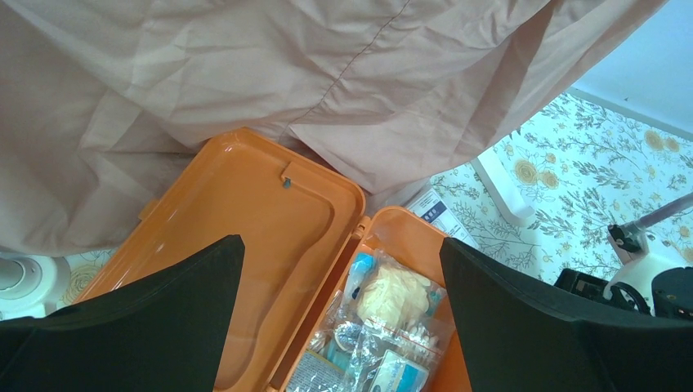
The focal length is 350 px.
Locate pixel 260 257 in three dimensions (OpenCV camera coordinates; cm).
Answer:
(-7.5, 4.9, 30.0)

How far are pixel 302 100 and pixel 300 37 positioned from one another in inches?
2.46

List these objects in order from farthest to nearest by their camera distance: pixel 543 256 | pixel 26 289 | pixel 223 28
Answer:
pixel 543 256 → pixel 26 289 → pixel 223 28

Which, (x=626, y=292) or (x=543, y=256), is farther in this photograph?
(x=543, y=256)

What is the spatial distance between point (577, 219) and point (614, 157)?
0.501 feet

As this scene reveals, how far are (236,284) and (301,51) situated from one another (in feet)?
0.489

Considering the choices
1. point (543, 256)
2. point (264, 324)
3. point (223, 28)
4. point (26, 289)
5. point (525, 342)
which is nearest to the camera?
point (525, 342)

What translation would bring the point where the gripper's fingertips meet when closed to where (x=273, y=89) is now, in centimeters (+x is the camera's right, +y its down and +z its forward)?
(-5.0, -9.6, 9.6)

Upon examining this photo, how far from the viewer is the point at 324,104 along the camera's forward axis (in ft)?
0.896

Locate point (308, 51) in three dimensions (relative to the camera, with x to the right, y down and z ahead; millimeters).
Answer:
(-25, -92, 218)

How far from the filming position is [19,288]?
29.5 cm

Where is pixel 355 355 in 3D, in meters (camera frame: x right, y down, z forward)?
(0.006, 0.152, 0.341)

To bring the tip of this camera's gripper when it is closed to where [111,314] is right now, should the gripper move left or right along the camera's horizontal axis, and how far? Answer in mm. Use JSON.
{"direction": "left", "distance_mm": 45}

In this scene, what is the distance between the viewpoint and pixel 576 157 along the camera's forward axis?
54.9cm

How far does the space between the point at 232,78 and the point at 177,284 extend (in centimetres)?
17.3

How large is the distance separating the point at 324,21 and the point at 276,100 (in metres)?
0.079

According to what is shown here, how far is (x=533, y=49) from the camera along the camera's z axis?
0.769ft

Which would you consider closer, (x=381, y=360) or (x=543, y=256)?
(x=381, y=360)

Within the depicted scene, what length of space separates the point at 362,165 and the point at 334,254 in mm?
103

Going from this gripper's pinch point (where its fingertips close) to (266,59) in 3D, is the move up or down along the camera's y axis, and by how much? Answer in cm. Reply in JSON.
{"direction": "up", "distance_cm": 10.8}

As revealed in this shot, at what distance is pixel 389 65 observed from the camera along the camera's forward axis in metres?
0.230

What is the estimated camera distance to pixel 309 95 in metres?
0.262

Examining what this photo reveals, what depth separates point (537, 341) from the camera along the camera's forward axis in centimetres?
7.6

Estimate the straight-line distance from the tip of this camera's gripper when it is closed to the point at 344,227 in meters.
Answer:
0.161

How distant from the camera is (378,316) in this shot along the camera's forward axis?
0.370 meters

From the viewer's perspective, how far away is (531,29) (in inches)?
8.85

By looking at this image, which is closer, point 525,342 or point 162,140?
point 525,342
